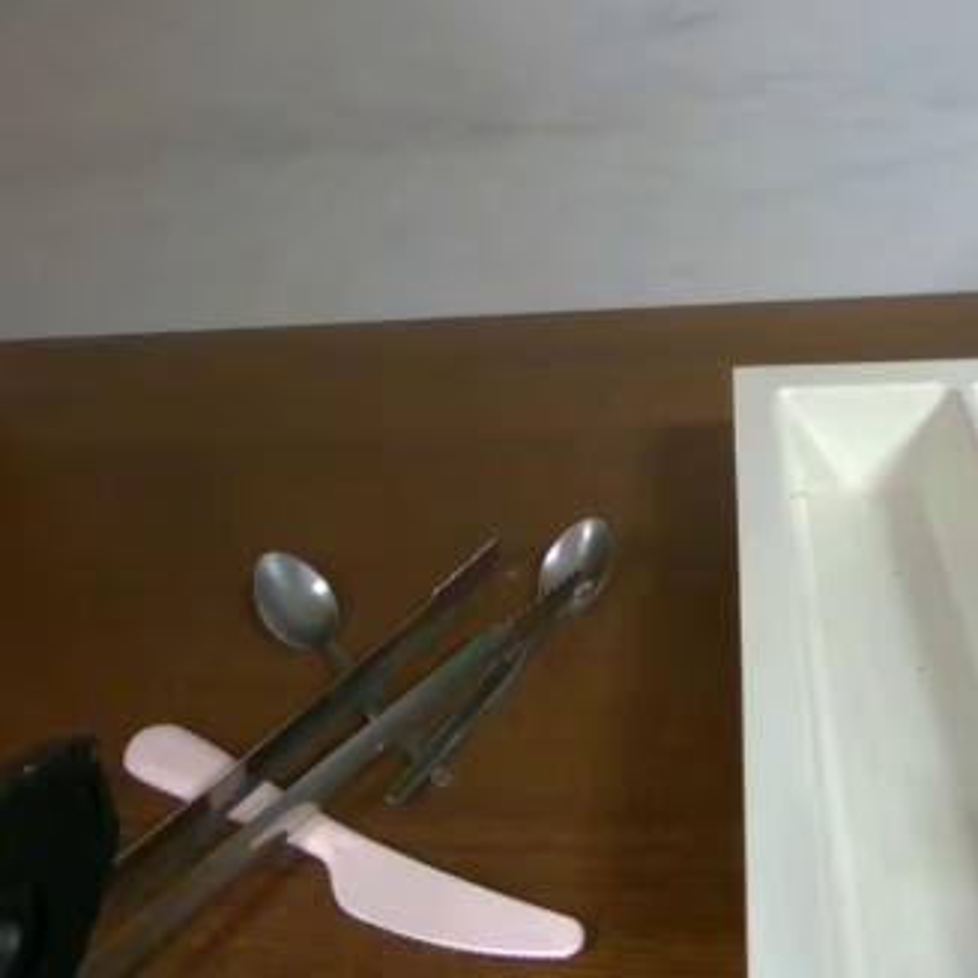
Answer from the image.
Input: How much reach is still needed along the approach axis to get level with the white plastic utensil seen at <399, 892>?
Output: around 4.7 inches
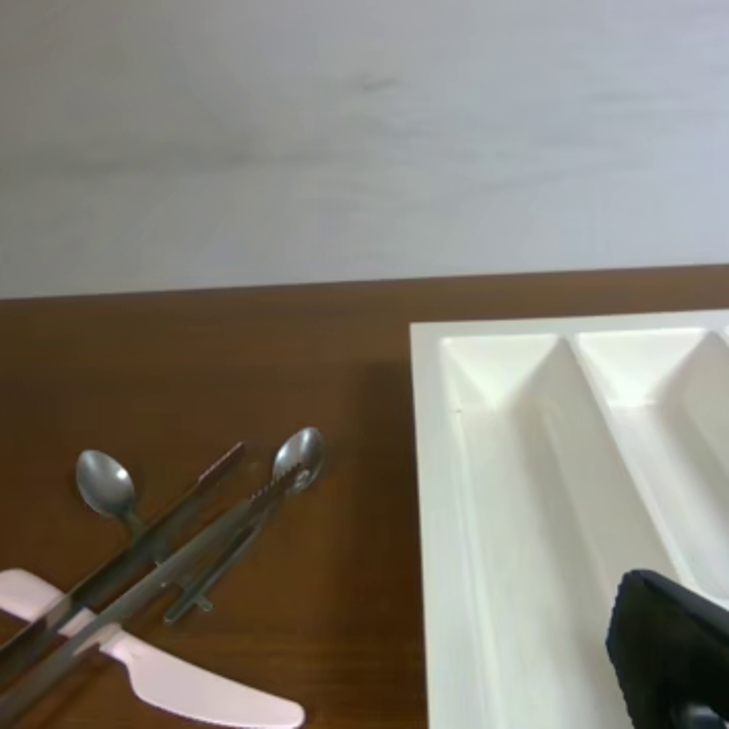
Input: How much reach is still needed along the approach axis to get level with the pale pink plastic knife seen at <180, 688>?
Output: around 4.6 inches
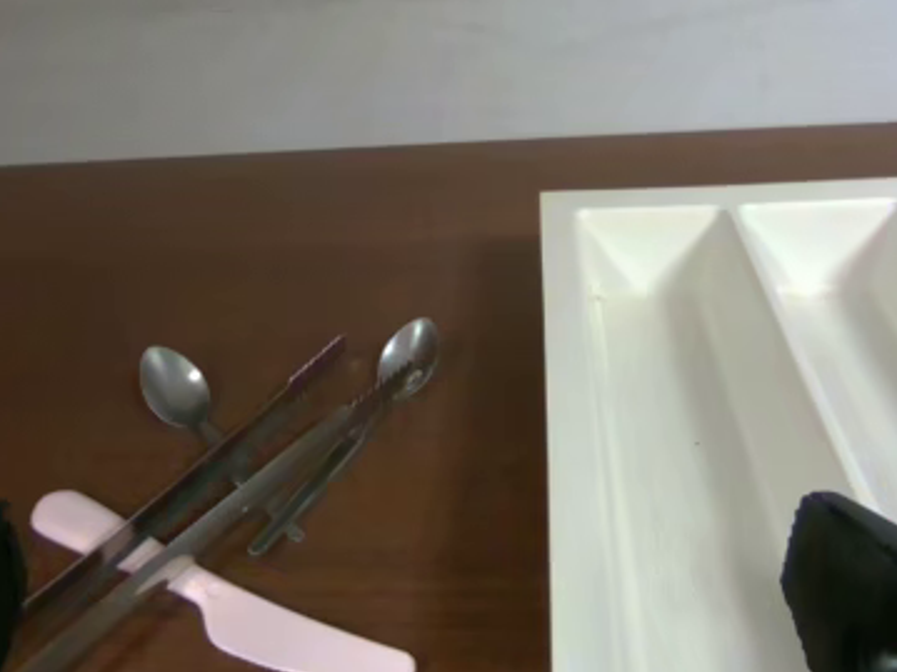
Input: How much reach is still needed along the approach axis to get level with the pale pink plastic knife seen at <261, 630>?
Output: around 4.7 inches
